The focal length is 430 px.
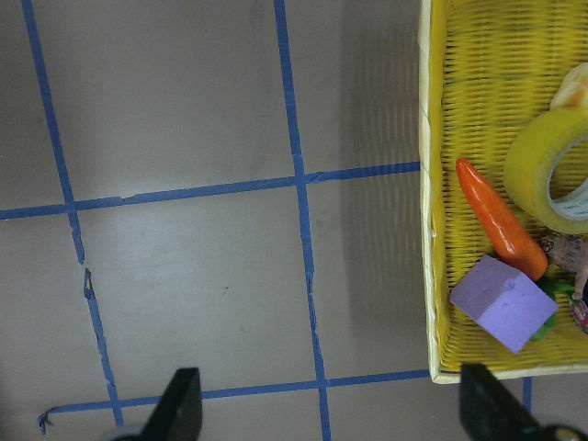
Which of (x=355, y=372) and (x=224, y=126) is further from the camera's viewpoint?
(x=355, y=372)

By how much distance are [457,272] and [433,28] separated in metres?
0.24

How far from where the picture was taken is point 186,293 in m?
0.47

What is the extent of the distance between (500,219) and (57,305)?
479 mm

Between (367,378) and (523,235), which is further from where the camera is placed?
(367,378)

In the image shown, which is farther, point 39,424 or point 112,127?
point 39,424

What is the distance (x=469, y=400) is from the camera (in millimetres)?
138

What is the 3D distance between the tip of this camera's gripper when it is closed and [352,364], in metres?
0.35

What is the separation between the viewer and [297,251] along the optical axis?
1.504 ft

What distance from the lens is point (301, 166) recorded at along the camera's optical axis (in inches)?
17.24

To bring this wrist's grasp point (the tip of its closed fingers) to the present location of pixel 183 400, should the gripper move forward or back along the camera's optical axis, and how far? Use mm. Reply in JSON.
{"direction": "back", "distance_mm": 36}

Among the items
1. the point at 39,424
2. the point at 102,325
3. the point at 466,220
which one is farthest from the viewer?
the point at 39,424

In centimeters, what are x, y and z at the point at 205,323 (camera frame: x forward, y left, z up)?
(47.9, 10.1, -11.5)

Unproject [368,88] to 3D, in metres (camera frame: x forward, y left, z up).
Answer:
(0.420, -0.072, 0.131)

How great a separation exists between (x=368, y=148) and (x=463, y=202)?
0.368 ft

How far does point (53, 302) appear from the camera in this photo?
476 millimetres

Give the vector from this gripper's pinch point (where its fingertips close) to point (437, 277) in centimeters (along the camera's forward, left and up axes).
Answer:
(24.6, -12.4, 0.4)

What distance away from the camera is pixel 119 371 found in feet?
1.62

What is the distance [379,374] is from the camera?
0.49 meters

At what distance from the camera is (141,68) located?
41.8 cm

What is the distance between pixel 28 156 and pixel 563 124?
0.51 m

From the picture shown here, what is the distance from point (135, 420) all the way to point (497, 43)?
569 mm

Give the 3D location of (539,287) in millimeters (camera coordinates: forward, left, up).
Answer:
(424, -243, -65)

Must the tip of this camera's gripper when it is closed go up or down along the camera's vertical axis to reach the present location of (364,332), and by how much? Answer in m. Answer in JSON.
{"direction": "down", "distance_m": 0.066}

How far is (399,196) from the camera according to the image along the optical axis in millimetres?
444

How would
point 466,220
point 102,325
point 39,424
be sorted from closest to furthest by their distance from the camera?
point 466,220
point 102,325
point 39,424

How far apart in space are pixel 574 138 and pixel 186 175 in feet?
1.18
